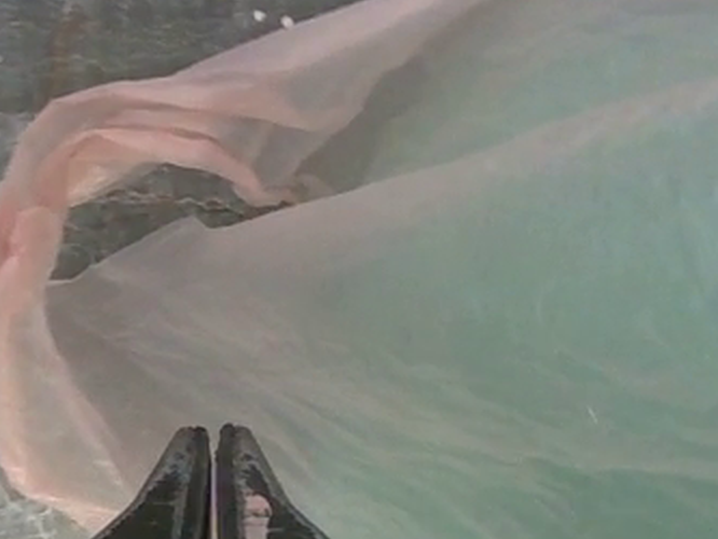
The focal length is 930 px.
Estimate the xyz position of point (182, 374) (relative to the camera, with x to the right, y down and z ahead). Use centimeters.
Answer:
(-3.6, 2.1, 18.4)

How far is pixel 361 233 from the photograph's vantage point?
0.19m

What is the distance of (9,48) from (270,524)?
0.14m

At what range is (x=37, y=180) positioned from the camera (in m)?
0.20

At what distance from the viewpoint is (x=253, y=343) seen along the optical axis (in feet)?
0.61

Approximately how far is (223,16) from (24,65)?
0.05m

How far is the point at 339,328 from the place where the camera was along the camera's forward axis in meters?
0.19

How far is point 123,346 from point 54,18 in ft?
0.24

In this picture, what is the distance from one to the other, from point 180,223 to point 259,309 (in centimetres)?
2.7

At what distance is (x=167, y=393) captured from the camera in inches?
7.26

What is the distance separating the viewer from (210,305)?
0.18 metres

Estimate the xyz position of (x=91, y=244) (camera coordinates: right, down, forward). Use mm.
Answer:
(-56, -5, 189)

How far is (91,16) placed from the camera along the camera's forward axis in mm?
202

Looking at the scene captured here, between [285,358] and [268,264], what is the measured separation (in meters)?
0.02

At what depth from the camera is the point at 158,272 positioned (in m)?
0.19

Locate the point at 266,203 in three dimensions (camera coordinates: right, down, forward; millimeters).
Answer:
(-19, -13, 189)

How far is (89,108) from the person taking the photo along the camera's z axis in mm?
204
